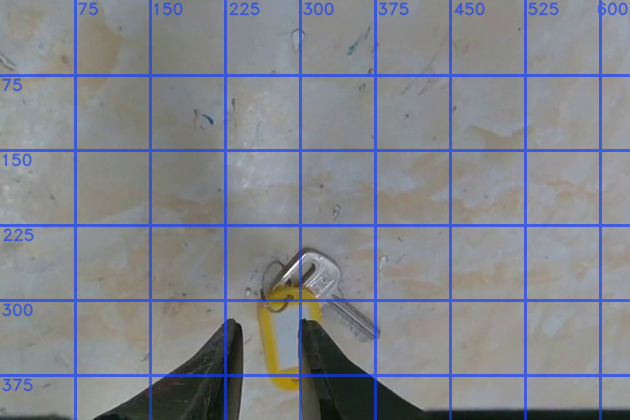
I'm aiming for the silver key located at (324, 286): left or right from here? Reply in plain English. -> Confirmed: right.
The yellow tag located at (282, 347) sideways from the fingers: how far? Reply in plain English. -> Roughly 3 mm to the right for the yellow tag located at (282, 347).
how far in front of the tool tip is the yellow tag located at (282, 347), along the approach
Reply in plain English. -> 12 mm along the approach axis.
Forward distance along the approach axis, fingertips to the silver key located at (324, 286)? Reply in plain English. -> Roughly 27 mm ahead of the tips.
